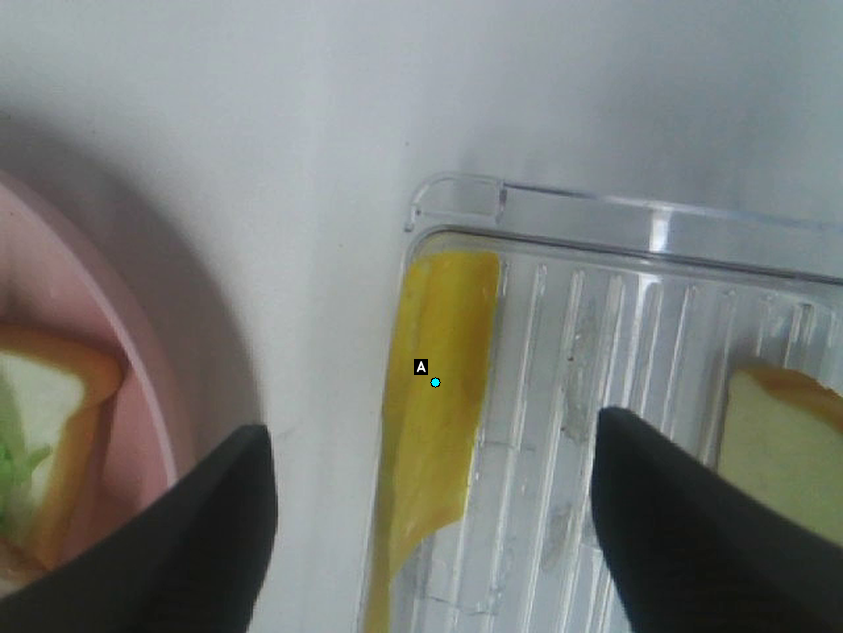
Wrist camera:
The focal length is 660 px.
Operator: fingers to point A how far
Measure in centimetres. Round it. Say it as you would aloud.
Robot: Seven centimetres.
